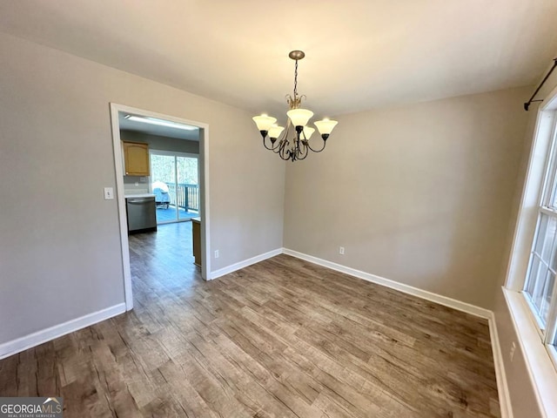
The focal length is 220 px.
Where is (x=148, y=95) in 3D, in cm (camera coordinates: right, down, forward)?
(-139, -121, 236)

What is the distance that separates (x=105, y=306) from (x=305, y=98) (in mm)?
3248

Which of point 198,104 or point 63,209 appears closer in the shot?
point 63,209

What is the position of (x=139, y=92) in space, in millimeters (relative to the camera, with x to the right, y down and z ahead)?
(-1442, -1207, 2301)

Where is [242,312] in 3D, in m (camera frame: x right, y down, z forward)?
(-0.41, 1.17, 2.51)

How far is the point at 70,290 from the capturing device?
82.2 inches

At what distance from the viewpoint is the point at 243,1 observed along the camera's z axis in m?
1.26

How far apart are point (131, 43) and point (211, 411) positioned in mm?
2690

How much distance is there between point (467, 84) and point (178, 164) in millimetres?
6868

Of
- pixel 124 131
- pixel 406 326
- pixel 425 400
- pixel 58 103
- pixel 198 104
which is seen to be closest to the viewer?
pixel 425 400

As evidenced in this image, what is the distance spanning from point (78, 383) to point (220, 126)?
2.89m

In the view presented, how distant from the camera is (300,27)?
1467 mm

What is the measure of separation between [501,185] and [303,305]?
2.51 m

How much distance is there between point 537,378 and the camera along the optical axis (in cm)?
111

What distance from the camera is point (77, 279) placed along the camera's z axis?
2123 millimetres

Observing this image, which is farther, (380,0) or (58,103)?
(58,103)

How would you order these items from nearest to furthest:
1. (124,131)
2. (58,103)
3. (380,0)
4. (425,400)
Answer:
(380,0) < (425,400) < (58,103) < (124,131)

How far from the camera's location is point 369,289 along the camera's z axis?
3.10 metres

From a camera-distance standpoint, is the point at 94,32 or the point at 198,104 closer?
the point at 94,32

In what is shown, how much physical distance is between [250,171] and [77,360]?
2823 mm

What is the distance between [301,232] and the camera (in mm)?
4133

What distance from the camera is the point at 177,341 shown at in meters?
2.04

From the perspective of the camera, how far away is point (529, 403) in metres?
1.12
